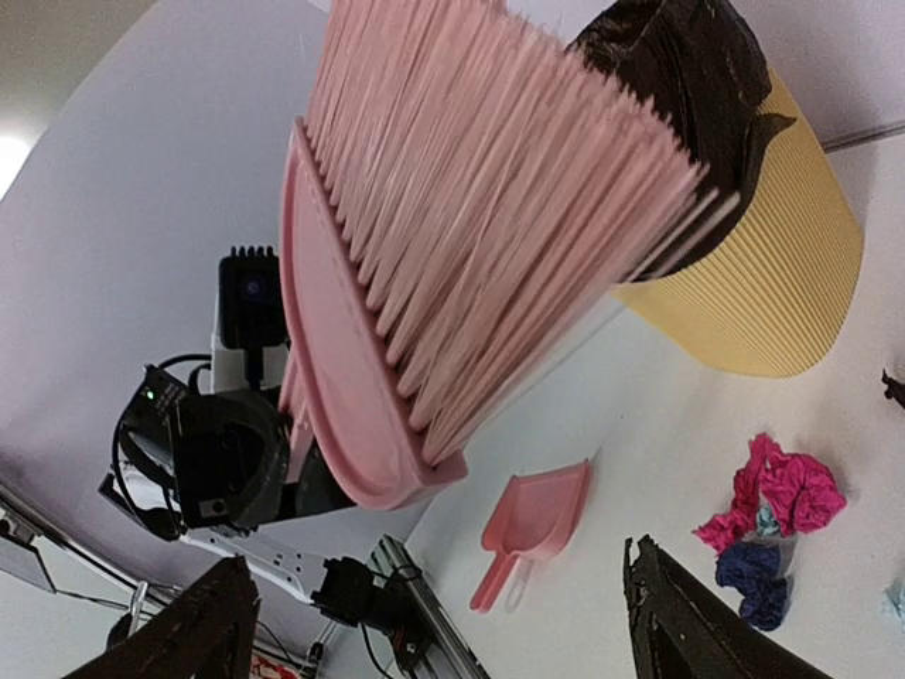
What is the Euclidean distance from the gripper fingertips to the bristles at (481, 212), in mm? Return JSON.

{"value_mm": 75}

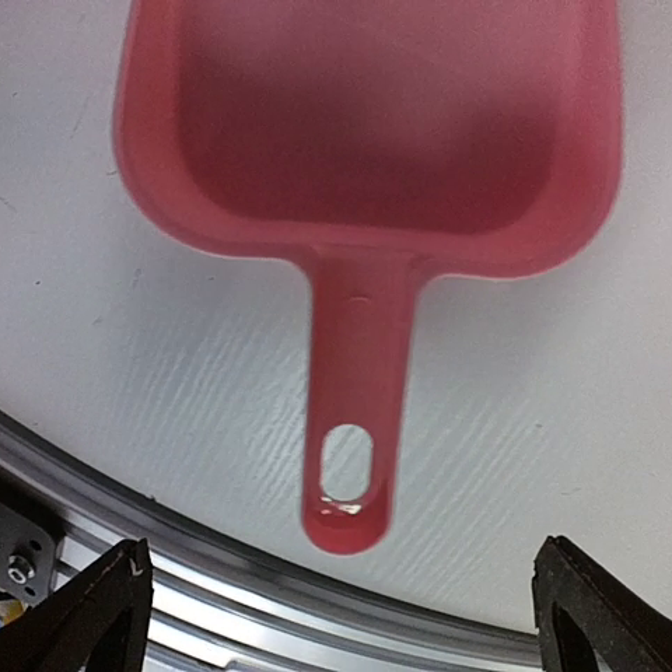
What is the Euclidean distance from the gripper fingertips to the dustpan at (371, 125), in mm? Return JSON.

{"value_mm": 121}

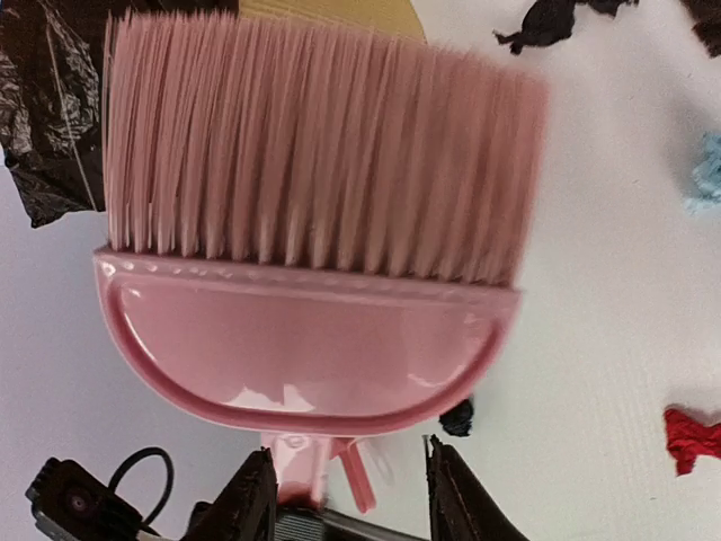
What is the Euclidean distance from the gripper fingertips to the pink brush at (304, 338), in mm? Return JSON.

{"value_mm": 37}

